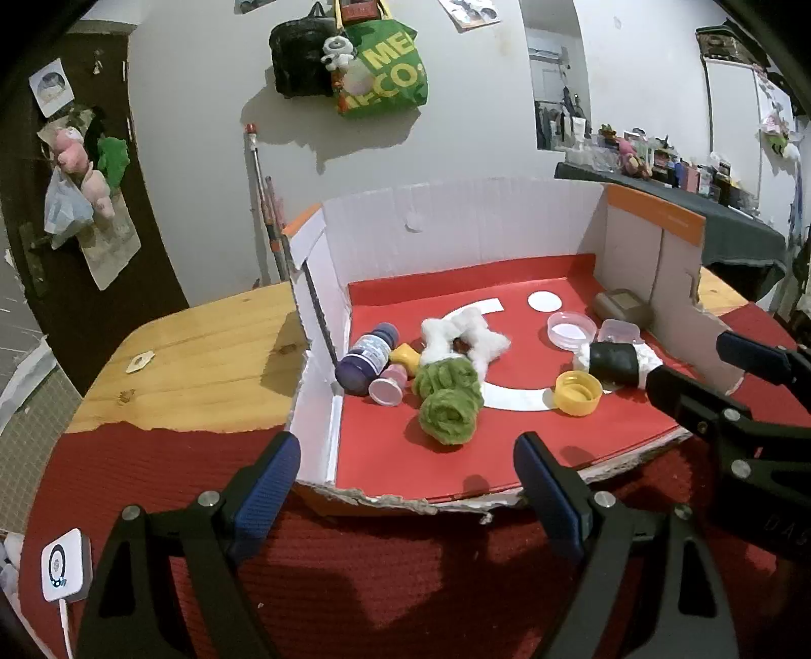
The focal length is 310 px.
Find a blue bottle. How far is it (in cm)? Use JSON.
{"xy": [364, 362], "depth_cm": 19.2}
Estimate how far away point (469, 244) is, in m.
0.269
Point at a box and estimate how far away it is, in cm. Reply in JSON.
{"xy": [404, 255], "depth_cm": 27.0}
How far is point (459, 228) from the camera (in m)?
0.261
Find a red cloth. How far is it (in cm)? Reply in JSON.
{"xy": [443, 586], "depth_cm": 10.6}
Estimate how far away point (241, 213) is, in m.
1.109
